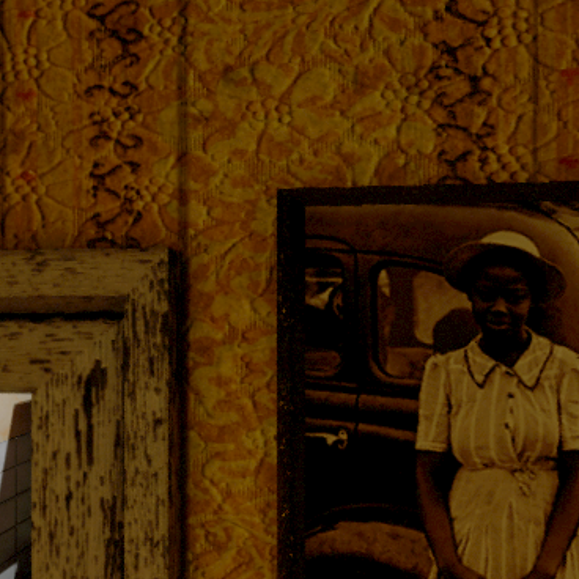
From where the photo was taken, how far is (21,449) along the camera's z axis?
3246 mm

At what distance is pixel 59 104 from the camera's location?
0.73 meters

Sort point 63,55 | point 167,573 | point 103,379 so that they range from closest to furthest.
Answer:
point 167,573 < point 103,379 < point 63,55

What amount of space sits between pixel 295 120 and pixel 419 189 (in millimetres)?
190

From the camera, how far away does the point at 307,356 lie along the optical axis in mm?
655

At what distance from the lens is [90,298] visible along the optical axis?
0.66m

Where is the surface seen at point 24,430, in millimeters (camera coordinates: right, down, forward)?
(-1706, 920, 3284)

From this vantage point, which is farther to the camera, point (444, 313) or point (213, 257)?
point (213, 257)

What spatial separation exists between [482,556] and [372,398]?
9.5 inches

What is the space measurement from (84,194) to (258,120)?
262 millimetres

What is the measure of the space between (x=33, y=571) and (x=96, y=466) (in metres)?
0.17

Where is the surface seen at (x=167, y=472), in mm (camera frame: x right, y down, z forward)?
(-151, 231, 625)

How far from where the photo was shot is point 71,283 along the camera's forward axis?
657 mm

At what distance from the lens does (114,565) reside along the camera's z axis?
26.4 inches

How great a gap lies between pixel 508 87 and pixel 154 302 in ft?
1.72

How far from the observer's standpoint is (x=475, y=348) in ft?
2.05

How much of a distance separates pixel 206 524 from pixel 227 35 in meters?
0.66

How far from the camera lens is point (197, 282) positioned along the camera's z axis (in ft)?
2.25

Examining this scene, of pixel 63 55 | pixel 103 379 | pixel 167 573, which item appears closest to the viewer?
pixel 167 573

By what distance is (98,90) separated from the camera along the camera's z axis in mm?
721

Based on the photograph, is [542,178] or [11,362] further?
[11,362]

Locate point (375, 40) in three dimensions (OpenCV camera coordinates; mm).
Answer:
(114, -323, 672)

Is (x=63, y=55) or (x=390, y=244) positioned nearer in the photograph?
(x=390, y=244)
